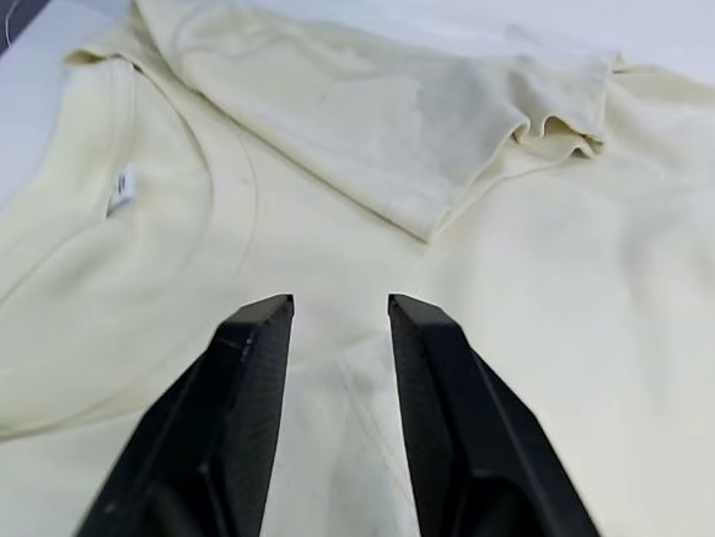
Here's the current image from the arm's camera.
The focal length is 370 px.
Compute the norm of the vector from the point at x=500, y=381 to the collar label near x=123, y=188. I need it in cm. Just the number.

17

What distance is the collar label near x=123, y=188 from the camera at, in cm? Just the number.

17

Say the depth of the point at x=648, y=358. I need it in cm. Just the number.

15

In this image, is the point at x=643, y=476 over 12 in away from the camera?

no

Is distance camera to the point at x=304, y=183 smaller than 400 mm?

yes

